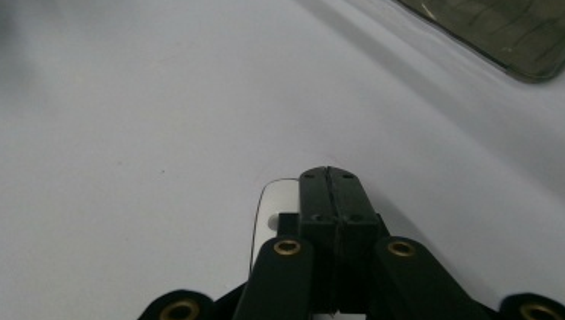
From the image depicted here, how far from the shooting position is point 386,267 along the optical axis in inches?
2.42

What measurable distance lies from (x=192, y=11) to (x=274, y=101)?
8.3 centimetres

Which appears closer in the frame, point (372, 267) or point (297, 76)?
point (372, 267)

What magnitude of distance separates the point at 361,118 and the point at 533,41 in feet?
0.21

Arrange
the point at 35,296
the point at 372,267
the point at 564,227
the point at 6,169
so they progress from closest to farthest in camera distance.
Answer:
1. the point at 372,267
2. the point at 564,227
3. the point at 35,296
4. the point at 6,169

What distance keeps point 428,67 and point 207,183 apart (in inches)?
4.04

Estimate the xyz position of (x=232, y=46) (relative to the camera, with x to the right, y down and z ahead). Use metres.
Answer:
(-0.025, -0.056, 0.167)

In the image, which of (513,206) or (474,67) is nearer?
(513,206)

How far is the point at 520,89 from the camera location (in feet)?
0.41

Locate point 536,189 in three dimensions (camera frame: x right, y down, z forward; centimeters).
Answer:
(8.4, 1.0, 10.6)

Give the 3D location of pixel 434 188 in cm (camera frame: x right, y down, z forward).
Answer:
(5.3, 1.0, 11.4)

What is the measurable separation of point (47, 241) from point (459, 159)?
16.5 cm

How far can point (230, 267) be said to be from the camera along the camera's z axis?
117 mm

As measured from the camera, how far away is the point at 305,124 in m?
0.14

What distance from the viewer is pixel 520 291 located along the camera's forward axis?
3.73 inches

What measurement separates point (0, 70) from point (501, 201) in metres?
0.26

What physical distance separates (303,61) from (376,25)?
0.04 metres

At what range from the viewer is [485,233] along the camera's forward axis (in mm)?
104

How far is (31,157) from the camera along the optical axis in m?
0.16

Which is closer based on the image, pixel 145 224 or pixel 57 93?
pixel 145 224

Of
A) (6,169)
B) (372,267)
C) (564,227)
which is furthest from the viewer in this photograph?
(6,169)

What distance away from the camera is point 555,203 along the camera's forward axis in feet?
0.34

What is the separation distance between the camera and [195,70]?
0.17m
